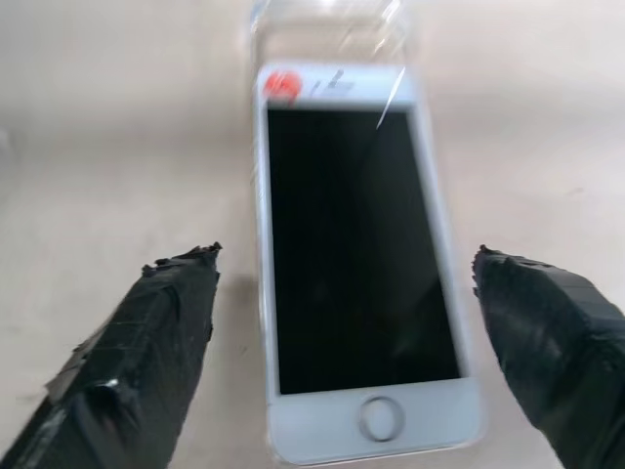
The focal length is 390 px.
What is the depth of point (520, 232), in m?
0.132
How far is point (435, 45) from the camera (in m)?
0.152
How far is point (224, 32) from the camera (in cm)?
14.4
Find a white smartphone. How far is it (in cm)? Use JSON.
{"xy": [369, 380], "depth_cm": 10.6}
